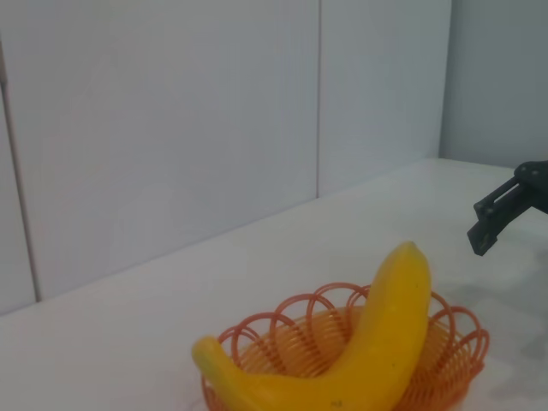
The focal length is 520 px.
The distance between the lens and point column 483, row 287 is 46.0 cm.
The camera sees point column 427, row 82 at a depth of 86.8 cm.
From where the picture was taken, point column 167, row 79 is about 48.2 cm away.
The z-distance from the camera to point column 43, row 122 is 40.7 cm.
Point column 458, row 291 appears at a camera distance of 45.2 cm.
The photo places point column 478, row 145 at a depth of 90.9 cm.
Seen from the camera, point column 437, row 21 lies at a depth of 84.0 cm.
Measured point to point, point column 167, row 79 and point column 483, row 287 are 33.8 cm apart.
